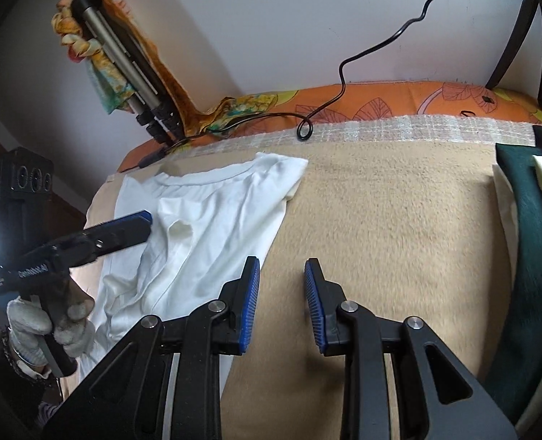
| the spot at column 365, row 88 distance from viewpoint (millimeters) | 187 |
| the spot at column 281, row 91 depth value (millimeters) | 245 |
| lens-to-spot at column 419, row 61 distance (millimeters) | 150 |
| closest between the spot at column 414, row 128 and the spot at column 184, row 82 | spot at column 414, row 128 |
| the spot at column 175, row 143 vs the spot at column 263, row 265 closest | spot at column 263, row 265 |
